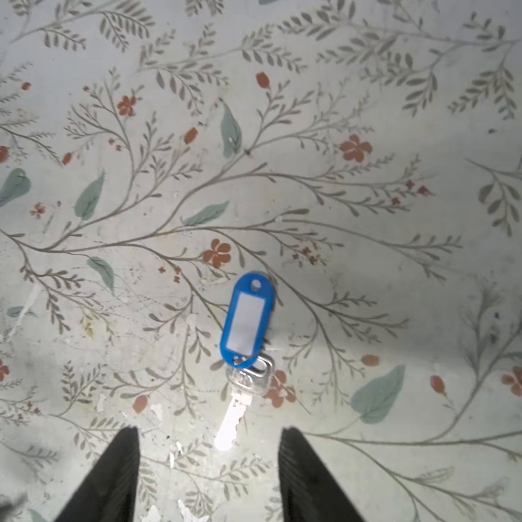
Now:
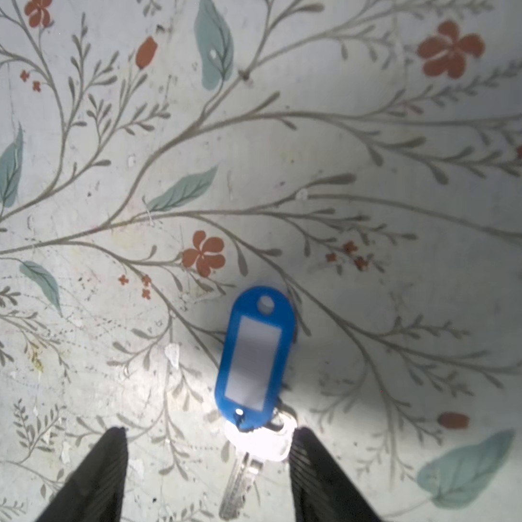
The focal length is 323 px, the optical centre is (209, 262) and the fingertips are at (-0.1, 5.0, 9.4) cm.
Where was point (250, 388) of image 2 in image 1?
[243, 343]
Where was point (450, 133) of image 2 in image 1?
[358, 189]
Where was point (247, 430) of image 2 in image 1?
[241, 372]
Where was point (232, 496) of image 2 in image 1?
[227, 428]
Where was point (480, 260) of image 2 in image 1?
[378, 259]
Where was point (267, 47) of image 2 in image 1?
[261, 138]
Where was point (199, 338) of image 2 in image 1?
[210, 309]
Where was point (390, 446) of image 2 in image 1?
[334, 381]
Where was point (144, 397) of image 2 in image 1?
[168, 354]
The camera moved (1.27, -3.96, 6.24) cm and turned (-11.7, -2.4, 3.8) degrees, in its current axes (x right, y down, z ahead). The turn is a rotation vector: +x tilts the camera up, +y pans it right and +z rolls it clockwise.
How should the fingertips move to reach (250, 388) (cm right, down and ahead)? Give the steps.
Same point in image 1: (243, 343)
Lens distortion: small
With the camera's turn undone = (243, 343) rotated by (11.7, 2.4, -3.8) degrees = (259, 273)
Shift in y = 273 − 388 = -115 px
Pixels from centre = 273 − 262 = 11 px
Depth = (focal length × move down − pixels from centre × move ahead) ÷ shift = (323 × (-3.96) − 11 × 6.24) ÷ (-115) = (-1279.08 − 68.64) ÷ (-115) = -1347.72 ÷ (-115) = 11.7 cm
Right of the camera ≈ 1.5 cm
Down from the camera ≈ 4.3 cm
From the fingertips = (right, down, depth) − fingertips = (1.5, 4.3, 11.7) − (-0.1, 5.0, 9.4) = (1.6, -0.7, 2.3) cm
Between the fingers? no
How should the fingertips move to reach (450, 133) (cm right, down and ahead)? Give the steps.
Same point in image 1: (358, 189)
Lens distortion: small
With the camera's turn undone = (358, 189) rotated by (11.7, 2.4, -3.8) degrees = (379, 101)
Shift in x = 379 − 450 = -71 px
Pixels from centre = 379 − 209 = 170 px
Depth = (focal length × move right − pixels from centre × move ahead) ÷ shift = (323 × 1.27 − 170 × 6.24) ÷ (-71) = (410.21 − 1060.8) ÷ (-71) = -650.59 ÷ (-71) = 9.2 cm
Right of the camera ≈ 6.9 cm
Down from the camera ≈ -3.4 cm
From the fingertips = (right, down, depth) − fingertips = (6.9, -3.4, 9.2) − (-0.1, 5.0, 9.4) = (7.0, -8.4, -0.2) cm
Between the fingers? no
